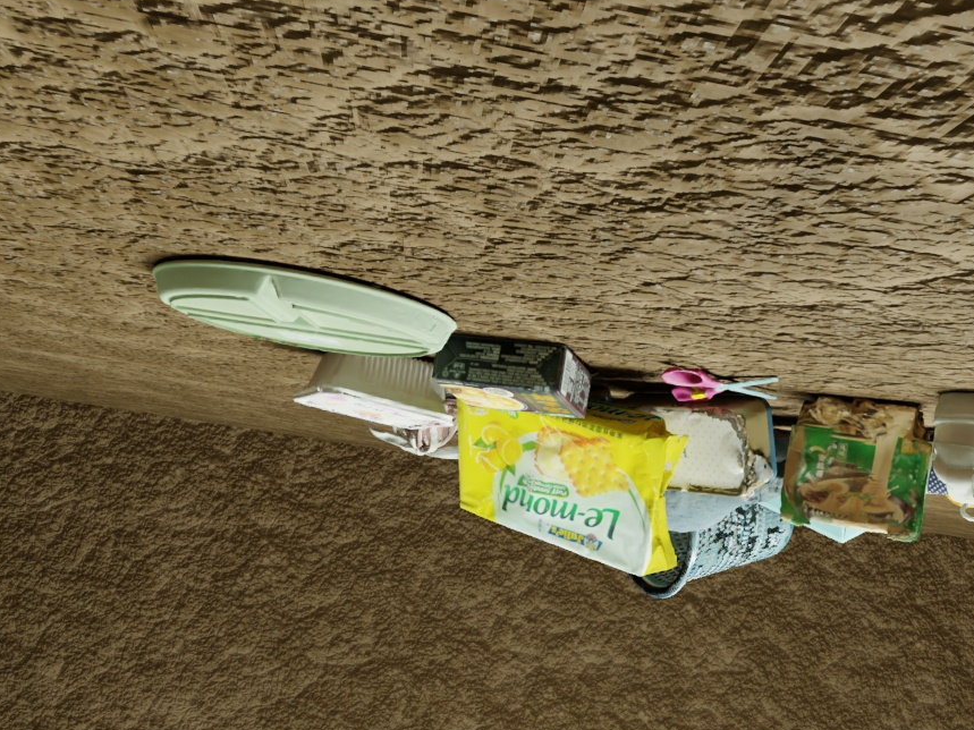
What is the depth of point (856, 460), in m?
0.88
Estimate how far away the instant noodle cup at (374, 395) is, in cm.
106.3
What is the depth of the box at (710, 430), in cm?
99.9
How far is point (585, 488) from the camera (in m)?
0.97
